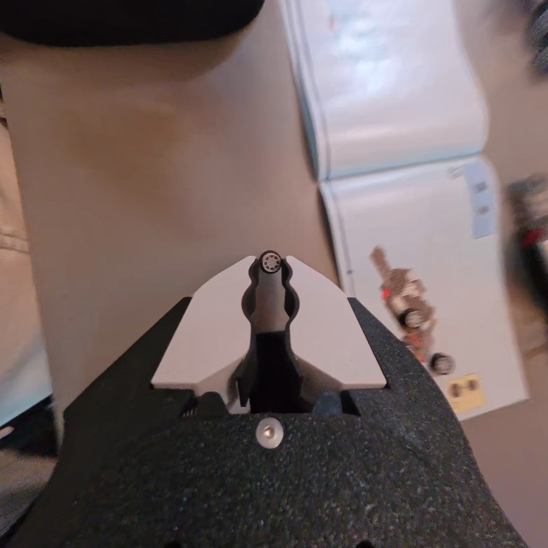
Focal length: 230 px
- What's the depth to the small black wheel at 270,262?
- The camera depth at the small black wheel at 270,262 is 13.8 centimetres.
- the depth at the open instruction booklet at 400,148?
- The distance from the camera to the open instruction booklet at 400,148 is 16.9 centimetres.
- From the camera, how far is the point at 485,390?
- The estimated depth of the point at 485,390 from the camera is 17.5 centimetres.
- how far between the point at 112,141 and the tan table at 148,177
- The direct distance between the point at 112,141 and the tan table at 148,177 works out to 3.2 centimetres.
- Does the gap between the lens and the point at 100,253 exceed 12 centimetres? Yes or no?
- yes
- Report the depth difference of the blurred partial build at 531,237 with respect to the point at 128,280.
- The front-to-back separation from the point at 128,280 back to the blurred partial build at 531,237 is 2.4 centimetres.
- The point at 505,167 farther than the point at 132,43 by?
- The distance from the camera to the point at 505,167 exceeds that to the point at 132,43 by 2.9 centimetres.
